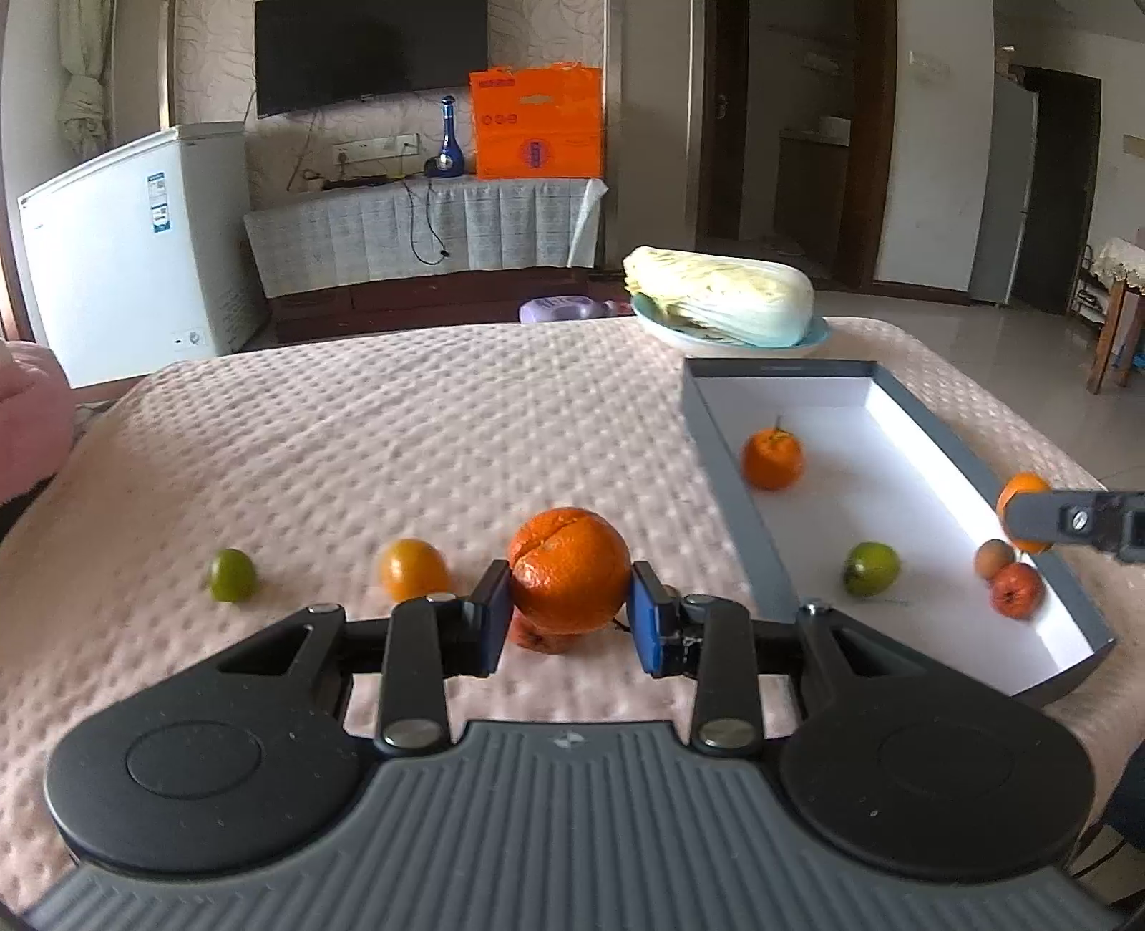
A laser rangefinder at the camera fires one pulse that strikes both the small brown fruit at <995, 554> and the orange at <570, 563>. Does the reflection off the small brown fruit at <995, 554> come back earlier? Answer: No
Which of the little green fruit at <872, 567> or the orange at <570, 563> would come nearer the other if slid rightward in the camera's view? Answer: The orange
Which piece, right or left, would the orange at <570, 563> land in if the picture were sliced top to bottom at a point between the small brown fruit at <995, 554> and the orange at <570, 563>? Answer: Left
